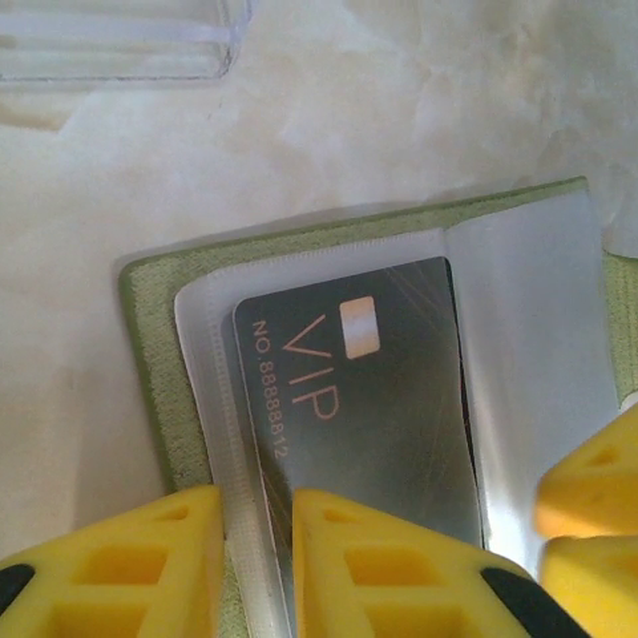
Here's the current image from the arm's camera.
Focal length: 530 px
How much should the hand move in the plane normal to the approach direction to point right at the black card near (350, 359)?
right 18 mm; up 22 mm
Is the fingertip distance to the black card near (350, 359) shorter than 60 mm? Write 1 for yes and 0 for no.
1
